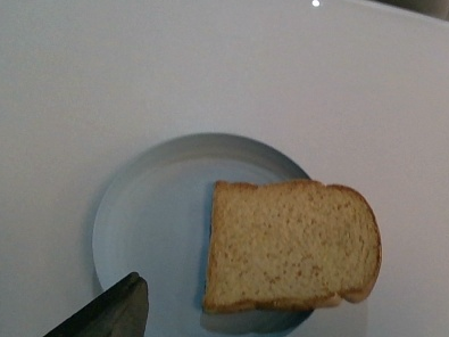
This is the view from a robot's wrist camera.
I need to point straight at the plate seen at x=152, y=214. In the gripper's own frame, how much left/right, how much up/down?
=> left by 0.127 m, down by 0.139 m
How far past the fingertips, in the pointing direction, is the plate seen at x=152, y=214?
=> 0.255 m
